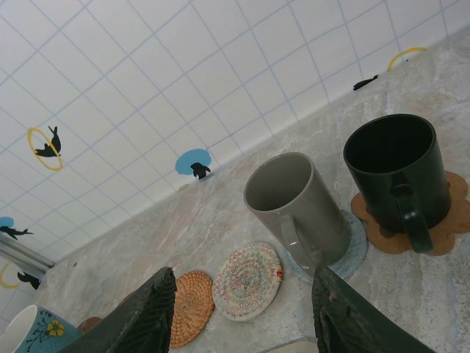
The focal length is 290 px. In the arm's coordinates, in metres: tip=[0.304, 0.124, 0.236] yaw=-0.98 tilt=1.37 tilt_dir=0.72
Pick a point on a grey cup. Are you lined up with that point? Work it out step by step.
Grey cup: at (297, 202)
Where the gripper would land if lowered straight down: below the image
Error right in the image ≈ -0.012 m
Error up in the image ≈ 0.136 m
Image right, in the arm's axes = (cos(yaw), sin(yaw)) = (cos(-0.98), sin(-0.98)) = (0.557, -0.830)
Image up, in the arm's axes = (-sin(yaw), cos(yaw)) = (0.830, 0.557)
Move = error right × image right + error up × image up = -0.012 × (0.557, -0.830) + 0.136 × (0.830, 0.557) = (0.106, 0.086) m
Target = tip + move = (0.304, 0.124) + (0.106, 0.086) = (0.410, 0.210) m
Length of the move = √(0.106² + 0.086²) = 0.136 m
Lined up (within 0.02 m)? 0.136 ≥ 0.02, so no
